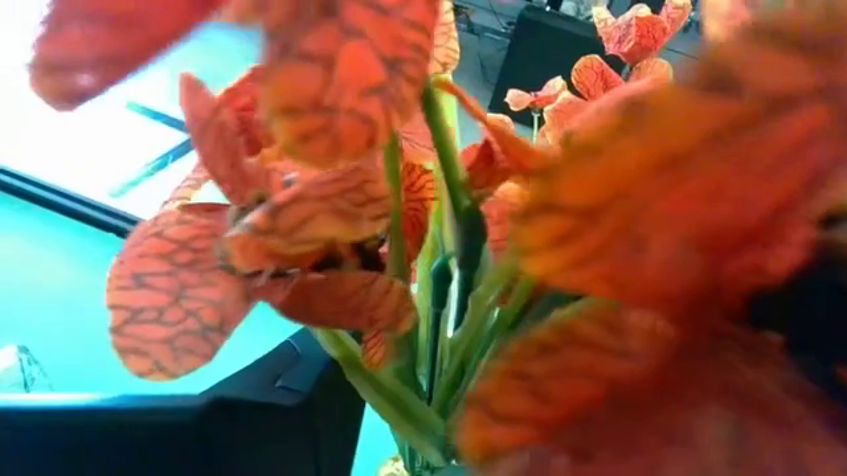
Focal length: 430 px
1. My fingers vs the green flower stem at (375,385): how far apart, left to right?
21mm to the left
